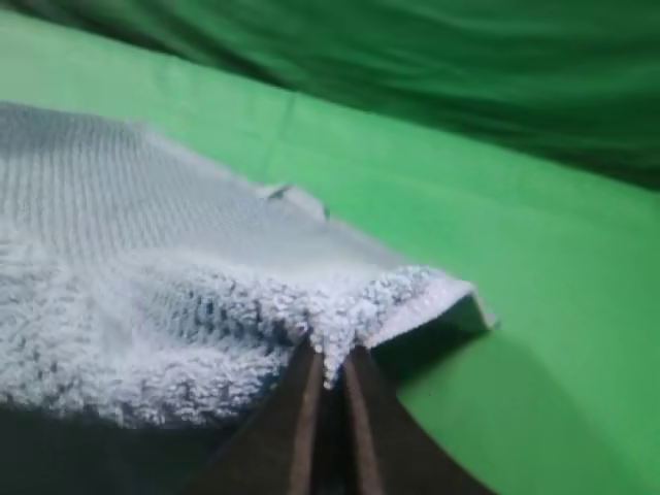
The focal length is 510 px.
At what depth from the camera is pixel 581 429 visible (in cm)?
37.7

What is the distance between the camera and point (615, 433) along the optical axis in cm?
37.4

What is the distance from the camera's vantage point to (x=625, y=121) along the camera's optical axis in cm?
43.6

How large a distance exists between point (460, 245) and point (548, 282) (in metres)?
0.08

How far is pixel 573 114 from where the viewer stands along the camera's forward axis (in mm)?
454

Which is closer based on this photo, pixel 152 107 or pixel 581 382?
pixel 581 382

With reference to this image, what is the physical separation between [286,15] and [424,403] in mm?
372

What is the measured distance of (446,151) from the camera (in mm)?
482

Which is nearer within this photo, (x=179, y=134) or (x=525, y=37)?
(x=525, y=37)

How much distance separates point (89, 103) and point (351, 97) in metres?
0.28

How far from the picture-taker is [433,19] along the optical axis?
1.389 feet

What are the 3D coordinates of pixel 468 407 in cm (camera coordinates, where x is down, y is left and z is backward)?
(13.2, -10.6, -39.0)

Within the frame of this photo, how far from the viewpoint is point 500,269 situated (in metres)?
0.43

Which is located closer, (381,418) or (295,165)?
(381,418)

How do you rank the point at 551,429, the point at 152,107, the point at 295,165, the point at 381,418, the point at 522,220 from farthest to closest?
1. the point at 152,107
2. the point at 295,165
3. the point at 522,220
4. the point at 551,429
5. the point at 381,418

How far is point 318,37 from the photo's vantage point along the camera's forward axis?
0.50m

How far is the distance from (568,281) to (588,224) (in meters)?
0.06

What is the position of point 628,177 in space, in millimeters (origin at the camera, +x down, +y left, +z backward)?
(-52, -271, -465)

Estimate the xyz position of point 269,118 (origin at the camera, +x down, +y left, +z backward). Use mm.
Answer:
(-119, 61, -518)

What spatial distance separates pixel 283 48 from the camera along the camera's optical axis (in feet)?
1.75

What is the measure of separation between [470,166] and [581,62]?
12.0 centimetres

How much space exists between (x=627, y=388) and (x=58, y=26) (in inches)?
27.03

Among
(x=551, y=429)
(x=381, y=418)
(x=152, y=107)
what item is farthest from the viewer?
(x=152, y=107)
